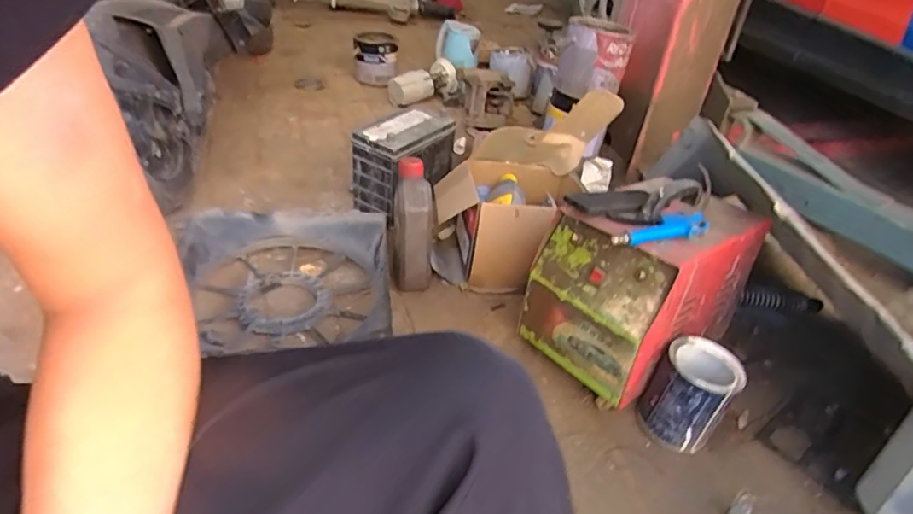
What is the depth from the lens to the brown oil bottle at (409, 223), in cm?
100.1
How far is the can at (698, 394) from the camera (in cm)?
80.6
